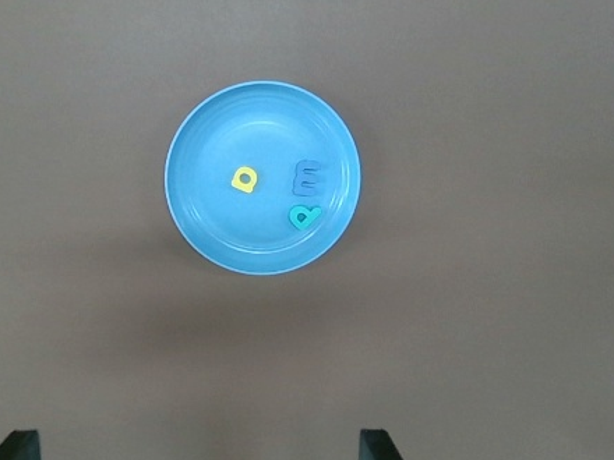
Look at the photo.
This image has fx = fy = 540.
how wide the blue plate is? 19.6 cm, roughly.
